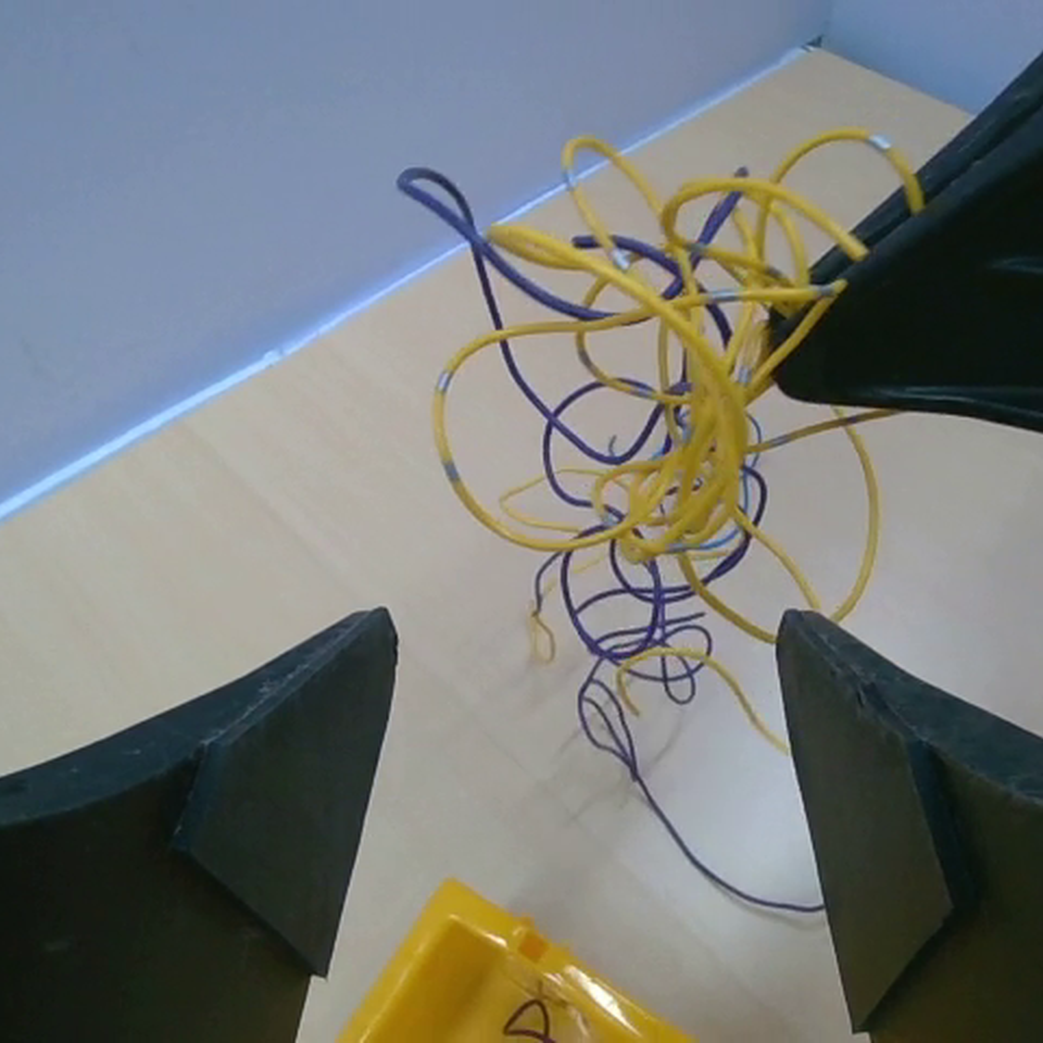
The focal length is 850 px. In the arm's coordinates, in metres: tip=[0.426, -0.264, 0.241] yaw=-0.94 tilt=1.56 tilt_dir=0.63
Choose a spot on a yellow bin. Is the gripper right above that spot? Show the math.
Yellow bin: pixel (474, 976)
Where the gripper would land: (612, 935)
Offset right in the image ≈ -0.049 m
Offset up in the image ≈ -0.018 m
Image right, in the arm's axes = (cos(yaw), sin(yaw)) = (cos(-0.94), sin(-0.94)) = (0.590, -0.808)
Image up, in the arm's axes = (-sin(yaw), cos(yaw)) = (0.808, 0.590)
Move = offset right × image right + offset up × image up = -0.049 × (0.590, -0.808) + (-0.018) × (0.808, 0.590) = (-0.043, 0.029) m
New position = tip + move = (0.426, -0.264) + (-0.043, 0.029) = (0.383, -0.235) m
Distance to move = √((-0.043)² + 0.029²) = 0.052 m
Lined up (within 0.02 m)? 0.052 ≥ 0.02, so no
